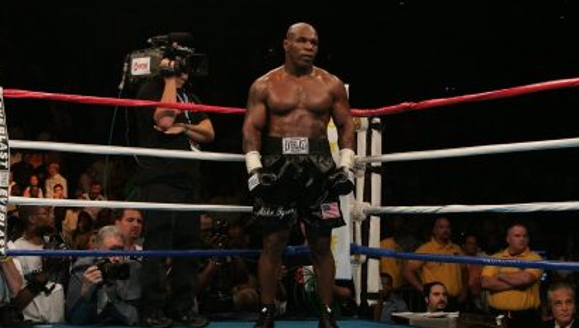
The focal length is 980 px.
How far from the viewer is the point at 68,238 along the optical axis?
738 centimetres

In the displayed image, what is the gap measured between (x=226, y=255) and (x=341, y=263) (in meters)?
0.54

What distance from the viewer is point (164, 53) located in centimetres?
388

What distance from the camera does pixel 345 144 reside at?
351 cm

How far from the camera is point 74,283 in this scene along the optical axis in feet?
12.6

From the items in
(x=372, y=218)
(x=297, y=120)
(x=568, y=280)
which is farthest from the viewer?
(x=568, y=280)

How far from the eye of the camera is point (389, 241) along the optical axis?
668 cm

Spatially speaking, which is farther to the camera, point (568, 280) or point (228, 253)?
point (568, 280)

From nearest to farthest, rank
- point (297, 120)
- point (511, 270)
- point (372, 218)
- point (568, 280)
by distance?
point (297, 120), point (372, 218), point (511, 270), point (568, 280)

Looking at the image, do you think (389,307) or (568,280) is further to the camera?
(568,280)

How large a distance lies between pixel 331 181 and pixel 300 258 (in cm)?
96

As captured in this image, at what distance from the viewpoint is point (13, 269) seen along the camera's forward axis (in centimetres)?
381

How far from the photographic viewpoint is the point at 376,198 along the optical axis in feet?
13.3

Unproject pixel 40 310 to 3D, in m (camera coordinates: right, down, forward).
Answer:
(-0.99, 0.58, 3.88)

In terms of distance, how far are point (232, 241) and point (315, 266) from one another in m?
3.29

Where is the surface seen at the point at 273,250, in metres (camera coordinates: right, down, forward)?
(-0.06, 0.31, 3.51)

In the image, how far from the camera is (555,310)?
14.8 feet

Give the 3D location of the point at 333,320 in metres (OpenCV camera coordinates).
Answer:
(0.15, 0.54, 3.40)

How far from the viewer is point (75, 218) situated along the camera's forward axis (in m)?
7.84

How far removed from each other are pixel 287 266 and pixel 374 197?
78 centimetres

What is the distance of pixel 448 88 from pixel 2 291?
8727 mm

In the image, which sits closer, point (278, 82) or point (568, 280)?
point (278, 82)

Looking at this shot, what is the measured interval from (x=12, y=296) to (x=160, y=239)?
61 centimetres
